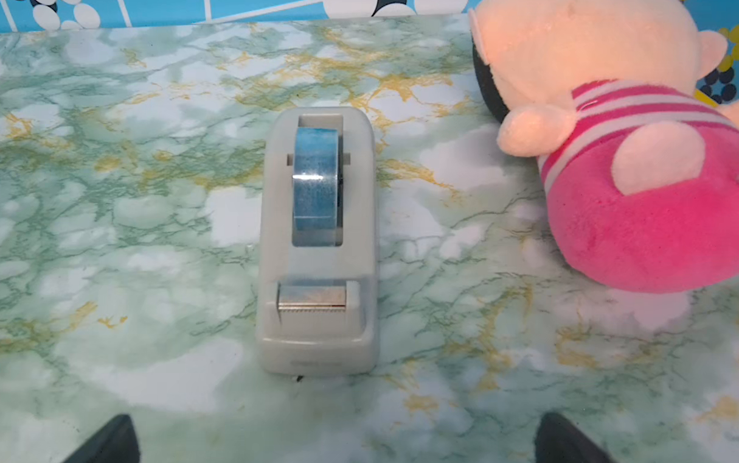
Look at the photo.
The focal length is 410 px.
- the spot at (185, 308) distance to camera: 19.2 cm
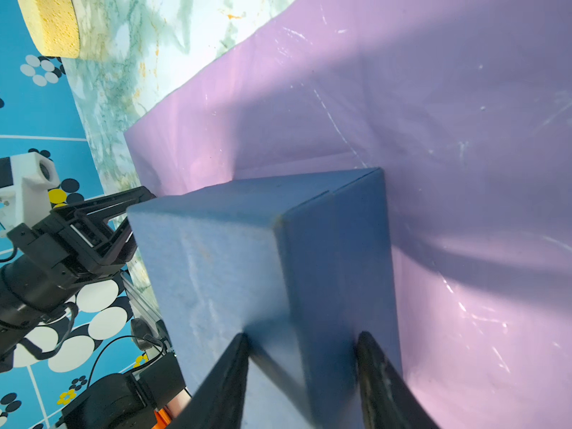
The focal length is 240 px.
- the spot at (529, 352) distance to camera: 9.4 cm
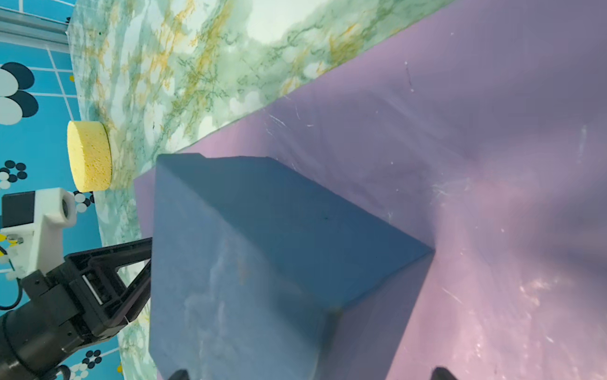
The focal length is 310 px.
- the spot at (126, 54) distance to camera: 39.1 cm
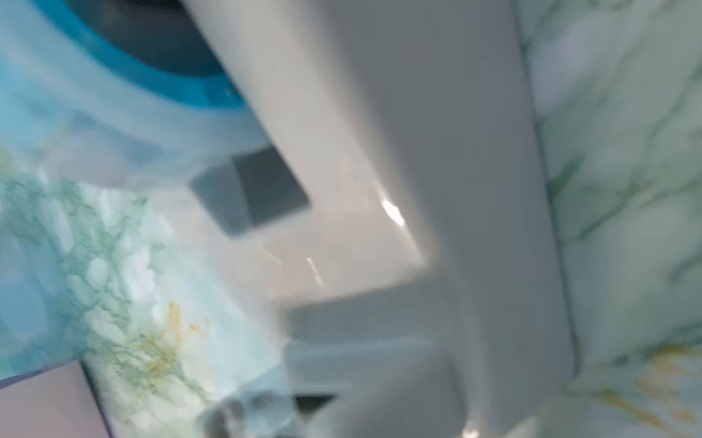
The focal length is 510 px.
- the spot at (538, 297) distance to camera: 7.3 cm
